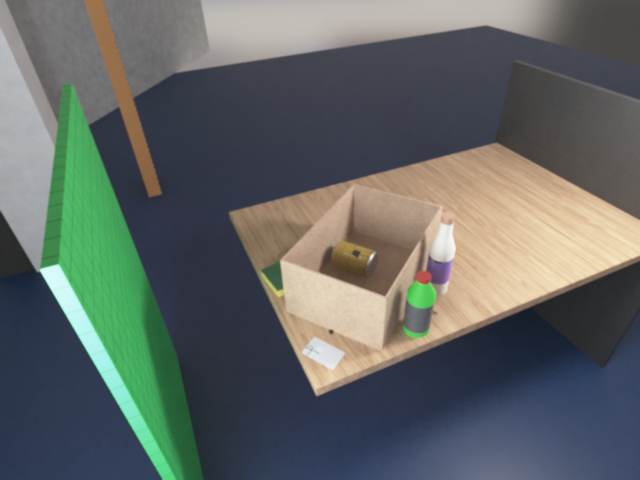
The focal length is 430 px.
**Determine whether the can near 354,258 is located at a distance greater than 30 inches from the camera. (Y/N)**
Y

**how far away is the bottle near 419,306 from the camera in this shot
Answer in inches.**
36.7 inches

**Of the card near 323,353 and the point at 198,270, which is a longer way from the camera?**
The point at 198,270

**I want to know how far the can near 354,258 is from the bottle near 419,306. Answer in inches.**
9.8 inches

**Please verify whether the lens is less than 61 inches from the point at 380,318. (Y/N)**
Y

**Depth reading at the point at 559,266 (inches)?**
46.2 inches

